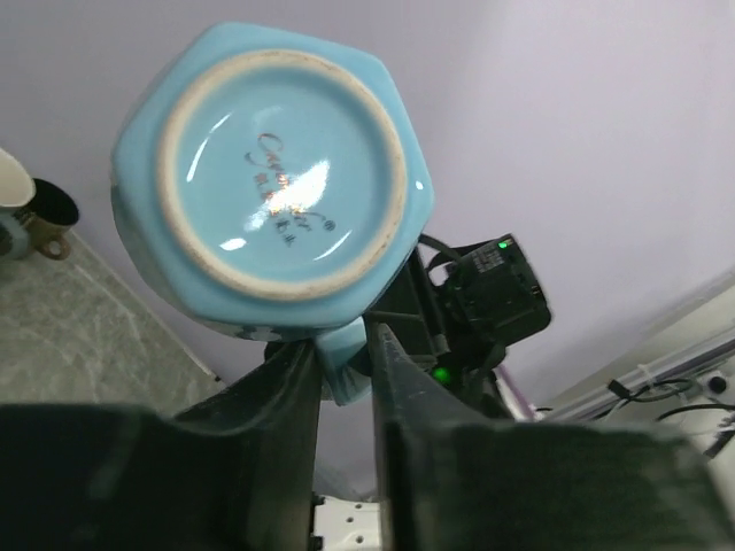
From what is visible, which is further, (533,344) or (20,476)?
(533,344)

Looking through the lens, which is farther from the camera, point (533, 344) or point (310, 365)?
point (533, 344)

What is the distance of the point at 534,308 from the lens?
0.30 metres

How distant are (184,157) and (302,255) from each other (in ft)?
0.10

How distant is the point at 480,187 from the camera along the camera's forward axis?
0.65 meters

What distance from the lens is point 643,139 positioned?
619 millimetres

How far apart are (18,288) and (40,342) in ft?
0.23

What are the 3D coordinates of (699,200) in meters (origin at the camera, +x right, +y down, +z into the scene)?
(0.490, -0.115, 0.652)

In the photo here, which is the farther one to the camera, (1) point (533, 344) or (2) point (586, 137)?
(1) point (533, 344)

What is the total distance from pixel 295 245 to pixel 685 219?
75.3cm

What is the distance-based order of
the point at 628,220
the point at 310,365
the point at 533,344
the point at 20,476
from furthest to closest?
the point at 533,344 → the point at 628,220 → the point at 310,365 → the point at 20,476

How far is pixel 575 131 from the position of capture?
615mm

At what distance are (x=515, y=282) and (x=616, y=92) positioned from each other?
0.46 metres

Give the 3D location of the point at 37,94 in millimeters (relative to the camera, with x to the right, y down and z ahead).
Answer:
(-445, -249, 601)

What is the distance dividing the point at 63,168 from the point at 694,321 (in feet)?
3.27

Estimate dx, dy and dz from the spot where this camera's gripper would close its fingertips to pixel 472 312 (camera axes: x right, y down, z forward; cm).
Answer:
(7.8, 0.5, 15.3)

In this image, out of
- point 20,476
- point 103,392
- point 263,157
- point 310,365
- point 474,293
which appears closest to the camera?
point 20,476

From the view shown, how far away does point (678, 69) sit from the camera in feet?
1.92

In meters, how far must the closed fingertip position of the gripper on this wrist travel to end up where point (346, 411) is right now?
0.67

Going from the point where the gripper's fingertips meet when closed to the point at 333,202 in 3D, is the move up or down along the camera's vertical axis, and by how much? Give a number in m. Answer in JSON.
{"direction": "up", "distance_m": 0.035}

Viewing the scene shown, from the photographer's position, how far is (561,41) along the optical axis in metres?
0.57

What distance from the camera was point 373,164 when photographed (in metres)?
0.11

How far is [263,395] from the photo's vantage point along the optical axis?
0.284ft

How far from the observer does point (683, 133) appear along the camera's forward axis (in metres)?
0.62

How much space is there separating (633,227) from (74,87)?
81.5 cm

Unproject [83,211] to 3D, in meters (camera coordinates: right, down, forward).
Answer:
(-0.417, -0.098, 0.656)

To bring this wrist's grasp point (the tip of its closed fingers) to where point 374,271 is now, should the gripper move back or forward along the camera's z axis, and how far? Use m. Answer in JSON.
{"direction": "back", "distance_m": 0.044}
